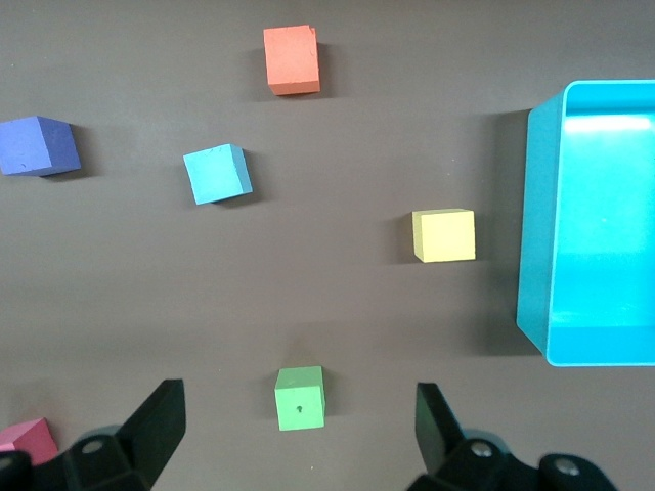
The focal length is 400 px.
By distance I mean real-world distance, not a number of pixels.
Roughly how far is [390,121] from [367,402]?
1.320ft

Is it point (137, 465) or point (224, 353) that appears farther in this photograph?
point (224, 353)

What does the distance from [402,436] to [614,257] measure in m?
0.395

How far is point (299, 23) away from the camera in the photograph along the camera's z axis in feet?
1.649

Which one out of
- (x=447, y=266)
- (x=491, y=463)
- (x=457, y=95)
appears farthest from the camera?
(x=447, y=266)

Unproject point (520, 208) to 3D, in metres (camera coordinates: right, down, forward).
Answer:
(0.258, -0.053, 0.535)

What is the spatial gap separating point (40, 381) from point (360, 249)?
0.519 metres

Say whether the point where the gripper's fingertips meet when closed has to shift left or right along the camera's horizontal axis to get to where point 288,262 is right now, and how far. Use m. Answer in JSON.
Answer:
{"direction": "left", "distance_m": 0.048}

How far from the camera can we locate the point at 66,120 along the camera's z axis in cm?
52.6

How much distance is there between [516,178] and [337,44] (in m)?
0.294

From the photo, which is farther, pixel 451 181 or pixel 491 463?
pixel 451 181

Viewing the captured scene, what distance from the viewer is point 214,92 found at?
51.8 cm

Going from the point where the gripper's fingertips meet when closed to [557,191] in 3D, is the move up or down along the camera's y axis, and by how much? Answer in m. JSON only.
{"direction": "up", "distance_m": 0.121}

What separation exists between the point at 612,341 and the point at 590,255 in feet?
0.379

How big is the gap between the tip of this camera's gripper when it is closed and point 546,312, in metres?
0.403

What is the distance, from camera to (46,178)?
1.771 feet

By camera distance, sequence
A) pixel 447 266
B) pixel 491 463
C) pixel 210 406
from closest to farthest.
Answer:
pixel 491 463 < pixel 447 266 < pixel 210 406

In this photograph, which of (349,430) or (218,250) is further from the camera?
(349,430)

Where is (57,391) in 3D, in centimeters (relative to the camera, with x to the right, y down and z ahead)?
(-41.1, 21.8, 59.2)

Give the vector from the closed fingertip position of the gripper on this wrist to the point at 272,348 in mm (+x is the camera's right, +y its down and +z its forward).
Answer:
(-72, 87, 410)

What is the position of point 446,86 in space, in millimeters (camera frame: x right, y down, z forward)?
(151, -209, 512)

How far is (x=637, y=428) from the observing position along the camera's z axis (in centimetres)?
58.5

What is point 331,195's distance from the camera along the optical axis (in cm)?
53.7

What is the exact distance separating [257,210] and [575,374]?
517mm

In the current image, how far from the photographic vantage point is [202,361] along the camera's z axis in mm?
579

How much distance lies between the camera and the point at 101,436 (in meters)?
0.109

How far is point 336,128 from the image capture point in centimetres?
52.3
